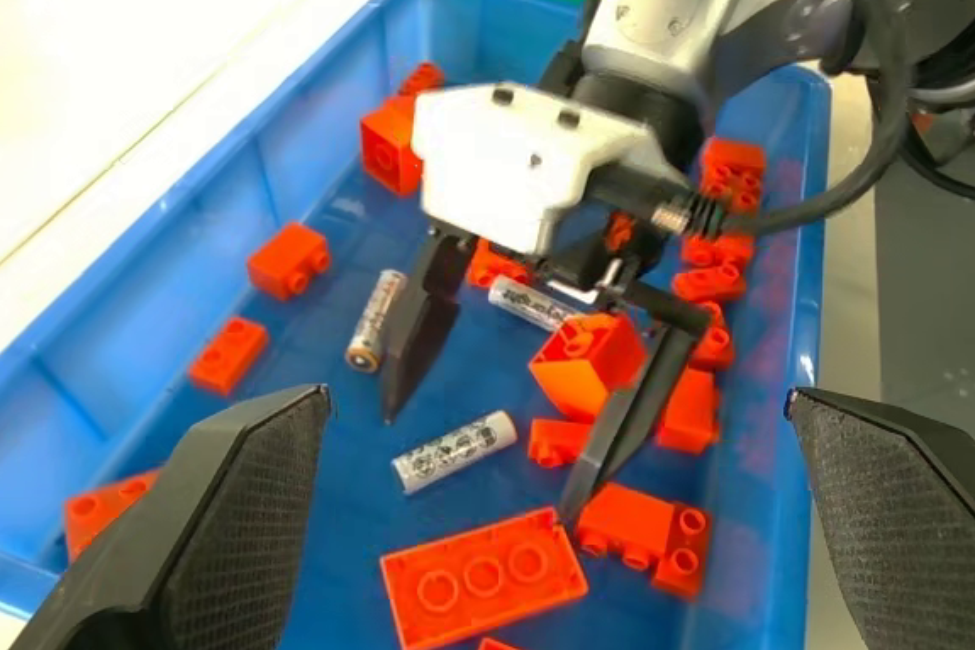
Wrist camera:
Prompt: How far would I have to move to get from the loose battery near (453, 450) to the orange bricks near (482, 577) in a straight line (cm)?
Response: 4.8

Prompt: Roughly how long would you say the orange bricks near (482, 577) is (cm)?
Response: 6.0

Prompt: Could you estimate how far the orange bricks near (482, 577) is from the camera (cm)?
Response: 20.8

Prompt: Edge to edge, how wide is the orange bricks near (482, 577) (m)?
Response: 0.030

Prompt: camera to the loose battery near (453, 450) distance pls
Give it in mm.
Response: 239

